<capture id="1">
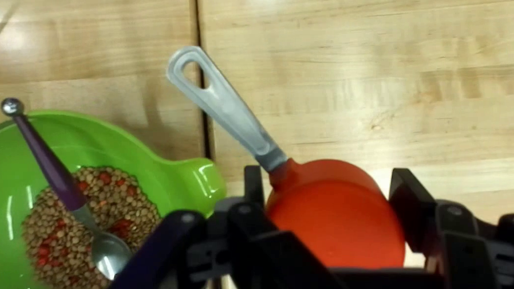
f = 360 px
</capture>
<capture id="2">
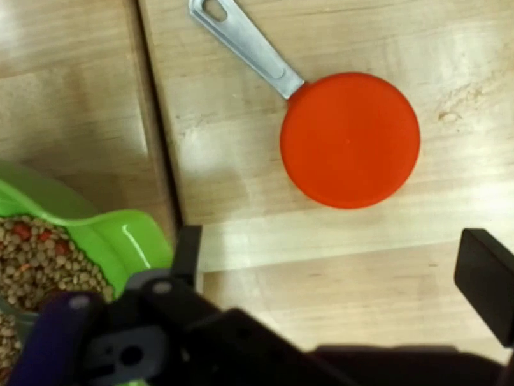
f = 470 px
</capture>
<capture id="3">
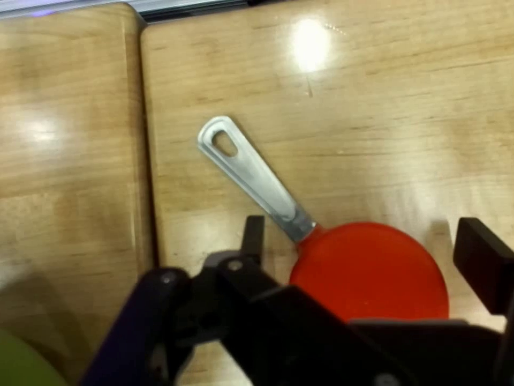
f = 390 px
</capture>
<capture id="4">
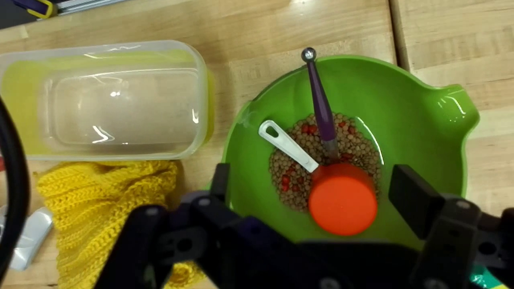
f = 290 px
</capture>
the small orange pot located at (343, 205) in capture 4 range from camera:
25.0 cm
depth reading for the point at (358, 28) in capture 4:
31.4 cm
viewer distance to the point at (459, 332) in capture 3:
8.9 cm
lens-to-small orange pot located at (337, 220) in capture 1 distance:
13.9 cm
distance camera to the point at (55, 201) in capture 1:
29.5 cm
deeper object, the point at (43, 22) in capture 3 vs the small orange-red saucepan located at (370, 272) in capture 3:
the point at (43, 22) in capture 3
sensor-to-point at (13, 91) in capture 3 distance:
21.6 cm
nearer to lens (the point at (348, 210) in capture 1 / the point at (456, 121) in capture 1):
the point at (348, 210) in capture 1
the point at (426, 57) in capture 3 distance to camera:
18.3 cm
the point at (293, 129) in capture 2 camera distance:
20.1 cm
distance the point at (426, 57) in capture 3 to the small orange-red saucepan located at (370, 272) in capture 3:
11.1 cm
